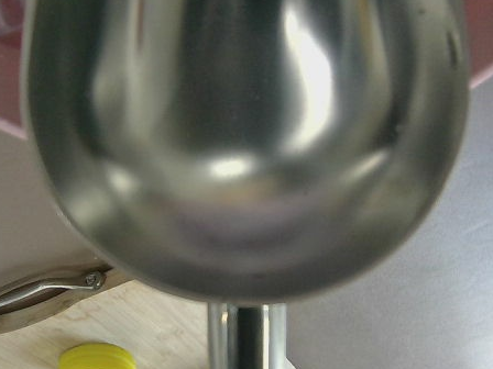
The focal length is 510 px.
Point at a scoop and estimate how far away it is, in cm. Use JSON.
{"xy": [245, 116], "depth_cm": 12.1}
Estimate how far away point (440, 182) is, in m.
0.13
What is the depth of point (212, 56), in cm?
12.0
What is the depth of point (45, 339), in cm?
36.9
